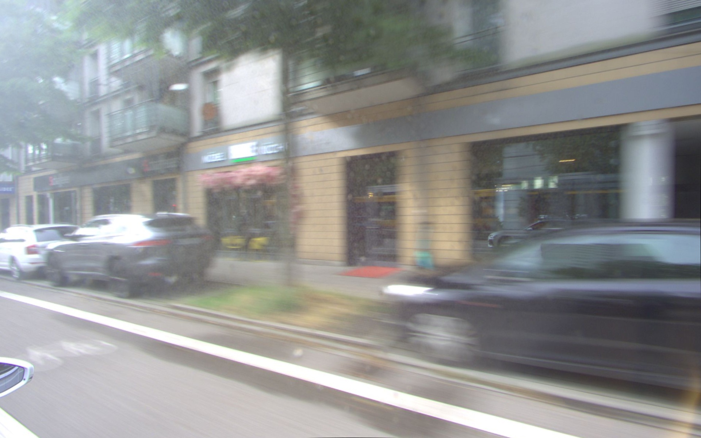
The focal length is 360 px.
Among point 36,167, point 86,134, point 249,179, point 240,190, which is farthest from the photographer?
point 36,167

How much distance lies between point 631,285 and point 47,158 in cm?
2285

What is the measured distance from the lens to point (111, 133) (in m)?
14.1

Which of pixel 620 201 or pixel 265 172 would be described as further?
pixel 265 172

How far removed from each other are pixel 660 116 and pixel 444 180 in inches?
159

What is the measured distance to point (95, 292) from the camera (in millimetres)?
7718

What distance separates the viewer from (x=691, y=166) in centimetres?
1069

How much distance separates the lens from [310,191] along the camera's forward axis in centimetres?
1066

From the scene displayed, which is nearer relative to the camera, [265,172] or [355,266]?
[355,266]

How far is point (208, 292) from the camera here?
7417 mm

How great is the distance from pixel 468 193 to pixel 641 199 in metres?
3.22

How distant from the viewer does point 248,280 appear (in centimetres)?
833

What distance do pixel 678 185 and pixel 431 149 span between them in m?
9.68

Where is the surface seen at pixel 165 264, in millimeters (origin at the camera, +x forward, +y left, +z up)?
(7092, 3678, -738)

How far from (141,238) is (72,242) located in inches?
99.8

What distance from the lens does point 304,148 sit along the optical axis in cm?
1072

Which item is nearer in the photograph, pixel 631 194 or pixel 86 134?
pixel 631 194

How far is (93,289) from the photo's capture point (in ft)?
26.5

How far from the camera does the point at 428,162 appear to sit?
28.6 ft

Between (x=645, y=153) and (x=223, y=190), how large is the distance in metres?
12.6

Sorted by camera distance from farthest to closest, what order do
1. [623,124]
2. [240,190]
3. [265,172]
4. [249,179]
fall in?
[240,190]
[249,179]
[265,172]
[623,124]

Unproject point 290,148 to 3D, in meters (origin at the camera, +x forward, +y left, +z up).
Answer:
(5.96, 1.01, 1.23)

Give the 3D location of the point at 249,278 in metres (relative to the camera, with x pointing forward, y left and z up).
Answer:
(7.87, 2.22, -1.11)
